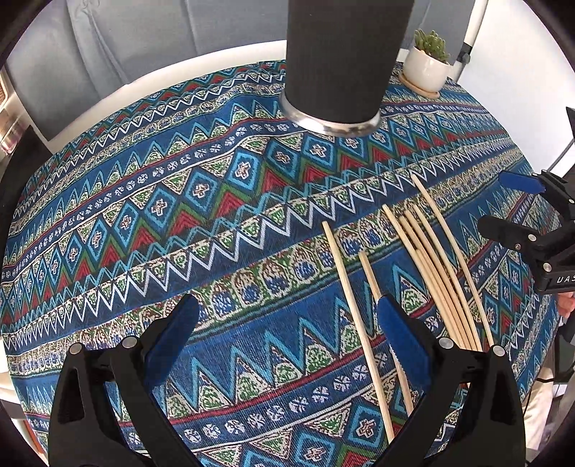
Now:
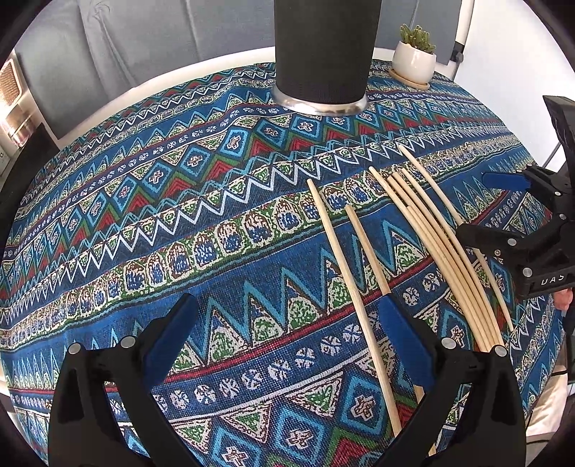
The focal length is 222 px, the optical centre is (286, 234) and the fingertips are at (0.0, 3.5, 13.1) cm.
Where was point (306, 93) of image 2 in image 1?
[318, 111]
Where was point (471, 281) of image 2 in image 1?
[464, 318]
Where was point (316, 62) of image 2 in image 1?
[333, 77]
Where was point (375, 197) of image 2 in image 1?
[388, 240]
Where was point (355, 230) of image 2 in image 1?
[367, 277]
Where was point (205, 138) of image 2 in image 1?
[209, 160]
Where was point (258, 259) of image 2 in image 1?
[277, 310]
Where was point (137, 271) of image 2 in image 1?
[154, 318]
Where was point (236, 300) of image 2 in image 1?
[257, 348]
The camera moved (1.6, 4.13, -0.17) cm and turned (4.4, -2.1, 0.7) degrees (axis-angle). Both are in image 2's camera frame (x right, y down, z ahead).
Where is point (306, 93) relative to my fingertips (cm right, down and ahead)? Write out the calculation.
Match in image 1: (318, 111)
Lens distortion: too large to triangulate
Depth ≈ 19.1 cm
Right of the camera ≈ 2.0 cm
Down from the camera ≈ -14.2 cm
From the fingertips = (right, down, depth) - fingertips = (2.0, -14.2, 19.1) - (0.0, 3.5, 13.1) = (2.0, -17.7, 6.0) cm
Is that point where the fingertips would close? no
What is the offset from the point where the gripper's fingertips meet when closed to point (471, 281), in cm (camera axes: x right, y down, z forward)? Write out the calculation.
Match in image 1: (464, 318)
Lens distortion: too large to triangulate
Depth ≈ 11.3 cm
Right of the camera ≈ 13.0 cm
Down from the camera ≈ 3.3 cm
From the fingertips = (right, down, depth) - fingertips = (13.0, 3.3, 11.3) - (0.0, 3.5, 13.1) = (13.0, -0.2, -1.8) cm
Is that point where the fingertips would close? no
